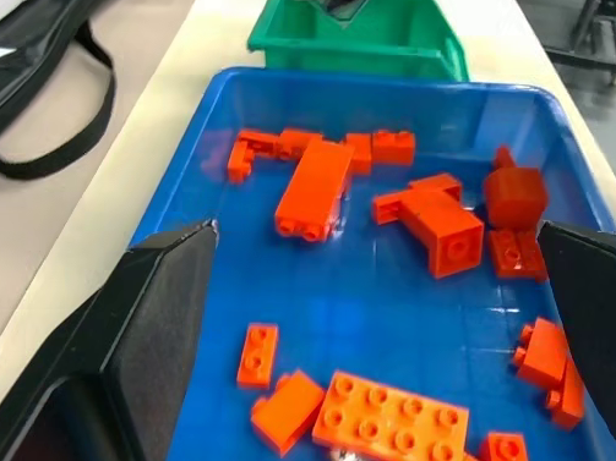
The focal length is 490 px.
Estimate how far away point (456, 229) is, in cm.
26.2
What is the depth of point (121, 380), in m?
0.061
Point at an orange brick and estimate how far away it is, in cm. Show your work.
Location: (283, 416)
Endpoints: (262, 436), (315, 383)
Span in the image = √((315 - 262)² + (436 - 383)²) = 75 px
Actual span ≈ 3.0 cm
Distance from the camera = focal length × actual span / span in the image = 490 × 3.0 / 75 = 19.6 cm
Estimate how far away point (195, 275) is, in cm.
8.7
